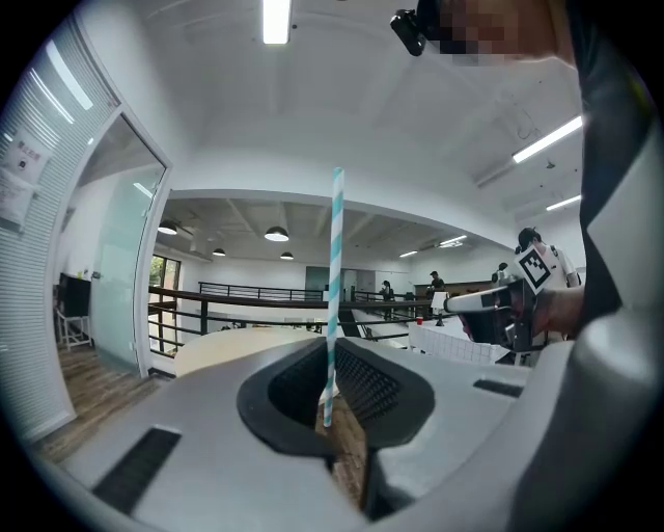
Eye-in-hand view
### Compute the depth of point (416, 136) in camera coordinates.
2.21m

### Is point (436, 258) less than 4m from the camera? True or false?
false

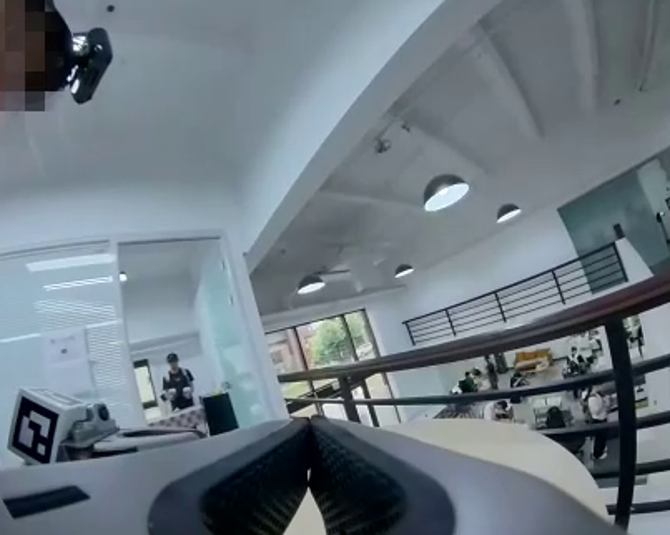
### Compute the depth of point (428, 371) in camera coordinates.
7.46m

### Is point (403, 88) less than 2.2m from the camera? True or false?
true

